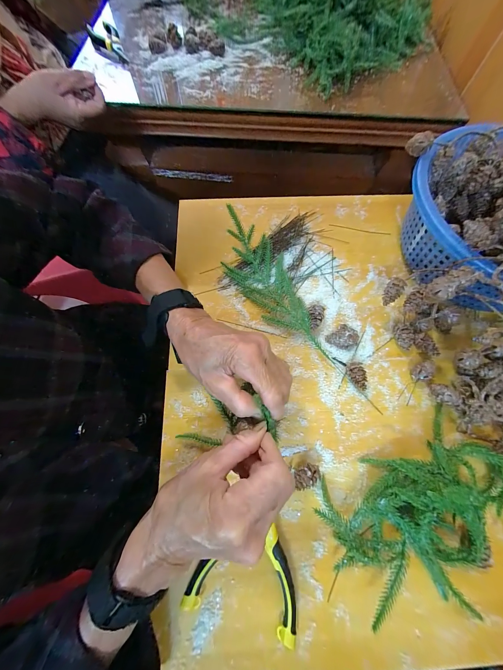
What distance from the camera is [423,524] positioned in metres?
0.235

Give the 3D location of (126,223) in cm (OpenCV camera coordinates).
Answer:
(-14.1, -12.6, 28.2)

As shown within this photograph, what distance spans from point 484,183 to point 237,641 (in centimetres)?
60.1

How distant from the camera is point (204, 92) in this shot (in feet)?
1.596

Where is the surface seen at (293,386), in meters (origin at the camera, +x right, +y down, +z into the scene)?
(0.053, 0.067, 0.320)

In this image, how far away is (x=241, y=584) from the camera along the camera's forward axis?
250mm

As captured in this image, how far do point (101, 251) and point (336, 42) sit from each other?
0.608m

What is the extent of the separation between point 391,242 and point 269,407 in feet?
1.180

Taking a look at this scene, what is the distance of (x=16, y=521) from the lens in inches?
8.18

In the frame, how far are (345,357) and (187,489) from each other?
0.243 meters

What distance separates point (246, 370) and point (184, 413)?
14.4 cm

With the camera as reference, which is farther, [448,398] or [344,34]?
[344,34]

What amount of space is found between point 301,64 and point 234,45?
0.164 m

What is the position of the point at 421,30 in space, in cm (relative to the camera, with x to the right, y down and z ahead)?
(37.8, -67.7, 55.4)

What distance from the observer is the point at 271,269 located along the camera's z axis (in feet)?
1.222

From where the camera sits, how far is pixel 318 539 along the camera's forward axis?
0.265m

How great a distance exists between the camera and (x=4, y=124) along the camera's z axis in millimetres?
383

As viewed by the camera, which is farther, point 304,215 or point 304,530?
point 304,215

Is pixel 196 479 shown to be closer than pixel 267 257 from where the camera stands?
Yes

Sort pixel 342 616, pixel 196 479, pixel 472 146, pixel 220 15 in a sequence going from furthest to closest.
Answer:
1. pixel 220 15
2. pixel 472 146
3. pixel 342 616
4. pixel 196 479

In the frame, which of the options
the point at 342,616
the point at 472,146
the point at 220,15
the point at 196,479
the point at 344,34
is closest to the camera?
the point at 196,479

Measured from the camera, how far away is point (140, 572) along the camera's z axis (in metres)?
0.175

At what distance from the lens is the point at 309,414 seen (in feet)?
1.012
